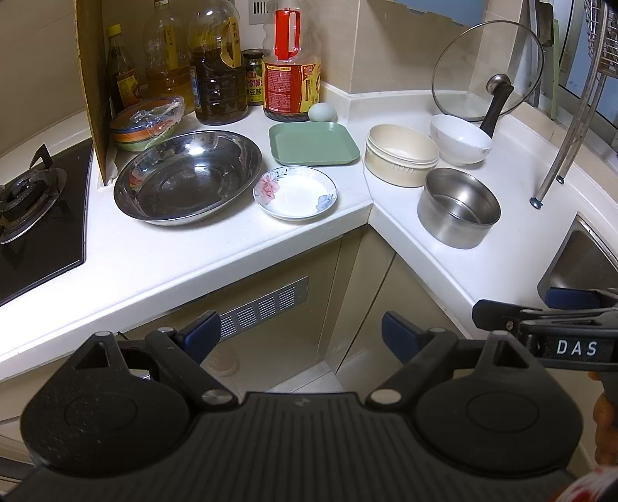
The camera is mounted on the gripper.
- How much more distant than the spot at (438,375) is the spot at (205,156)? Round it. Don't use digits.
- Thirty-three centimetres.
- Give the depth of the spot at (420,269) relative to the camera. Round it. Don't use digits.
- Thirty-seven centimetres.
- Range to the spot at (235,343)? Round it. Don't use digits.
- Fifty-one centimetres.
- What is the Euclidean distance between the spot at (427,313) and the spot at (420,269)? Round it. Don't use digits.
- Eight centimetres.
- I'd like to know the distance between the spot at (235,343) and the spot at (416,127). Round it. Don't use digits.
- Fifty-nine centimetres.
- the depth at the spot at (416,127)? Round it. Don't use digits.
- Fifty-six centimetres.
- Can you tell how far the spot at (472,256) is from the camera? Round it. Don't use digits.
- Thirty-five centimetres.
